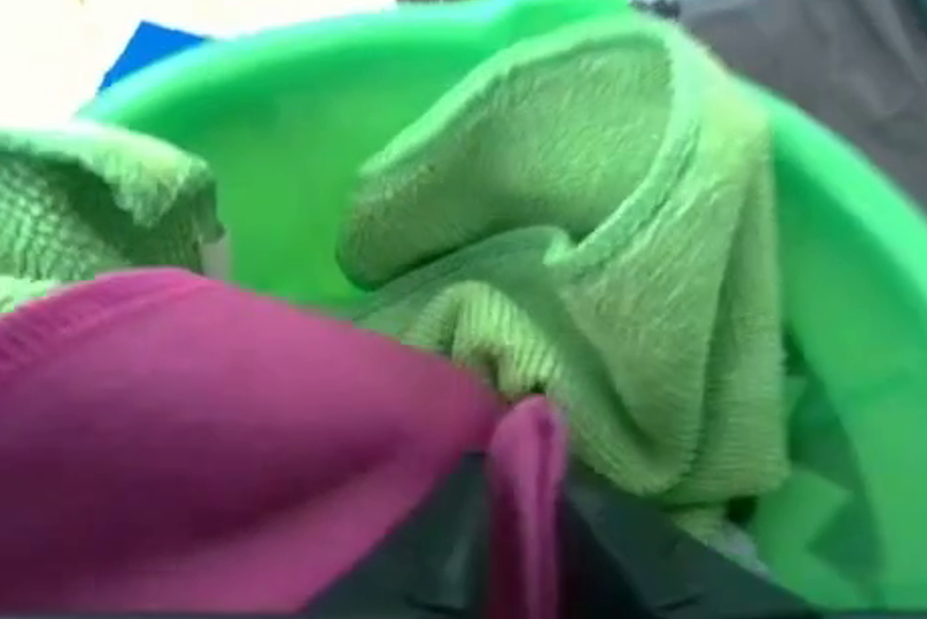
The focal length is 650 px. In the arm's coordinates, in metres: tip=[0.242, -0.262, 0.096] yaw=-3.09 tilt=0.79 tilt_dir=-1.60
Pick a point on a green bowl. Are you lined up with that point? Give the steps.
Green bowl: at (925, 515)
Going straight down, the gripper lands at: (515, 473)
Gap right in the picture ≈ 0.064 m
Gap up in the picture ≈ -0.008 m
Picture right, in the arm's axes = (cos(yaw), sin(yaw)) = (cos(-3.09), sin(-3.09)) = (-0.999, -0.052)
Picture up, in the arm's axes = (-sin(yaw), cos(yaw)) = (0.052, -0.999)
Move = gap right × picture right + gap up × picture up = 0.064 × (-0.999, -0.052) + (-0.008) × (0.052, -0.999) = (-0.064, 0.005) m
New position = tip + move = (0.242, -0.262) + (-0.064, 0.005) = (0.178, -0.257) m
Distance to move = √((-0.064)² + 0.005²) = 0.064 m
Lined up (within 0.02 m)? 0.064 ≥ 0.02, so no
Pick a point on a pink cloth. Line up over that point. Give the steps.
Pink cloth: at (156, 452)
Going straight down, the gripper lands at: (515, 473)
Gap right in the picture ≈ -0.050 m
Gap up in the picture ≈ -0.004 m
Picture right, in the arm's axes = (cos(yaw), sin(yaw)) = (cos(-3.09), sin(-3.09)) = (-0.999, -0.052)
Picture up, in the arm's axes = (-sin(yaw), cos(yaw)) = (0.052, -0.999)
Move = gap right × picture right + gap up × picture up = -0.050 × (-0.999, -0.052) + (-0.004) × (0.052, -0.999) = (0.050, 0.007) m
New position = tip + move = (0.242, -0.262) + (0.050, 0.007) = (0.292, -0.255) m
Distance to move = √(0.050² + 0.007²) = 0.050 m
Lined up before the move (within 0.02 m)? 0.050 ≥ 0.02, so no
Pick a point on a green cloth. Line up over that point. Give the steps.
Green cloth: at (559, 242)
Going straight down, the gripper lands at: (515, 473)
Gap right in the picture ≈ 0.008 m
Gap up in the picture ≈ 0.040 m
Picture right, in the arm's axes = (cos(yaw), sin(yaw)) = (cos(-3.09), sin(-3.09)) = (-0.999, -0.052)
Picture up, in the arm's axes = (-sin(yaw), cos(yaw)) = (0.052, -0.999)
Move = gap right × picture right + gap up × picture up = 0.008 × (-0.999, -0.052) + 0.040 × (0.052, -0.999) = (-0.006, -0.040) m
New position = tip + move = (0.242, -0.262) + (-0.006, -0.040) = (0.236, -0.302) m
Distance to move = √((-0.006)² + (-0.040)²) = 0.040 m
Lined up before the move (within 0.02 m)? 0.040 ≥ 0.02, so no
